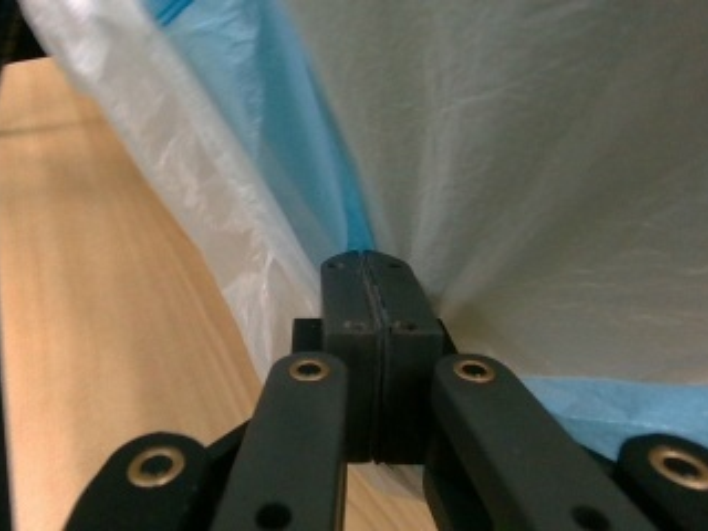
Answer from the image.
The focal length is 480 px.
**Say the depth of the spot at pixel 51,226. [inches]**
10.1 in.

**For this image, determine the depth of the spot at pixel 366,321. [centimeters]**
8.3 cm.

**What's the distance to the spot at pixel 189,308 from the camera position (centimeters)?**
22.3 cm.

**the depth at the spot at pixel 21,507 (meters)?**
0.157 m.

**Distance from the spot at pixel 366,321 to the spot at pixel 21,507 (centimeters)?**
15.7 cm.

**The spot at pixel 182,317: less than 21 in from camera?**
Yes.

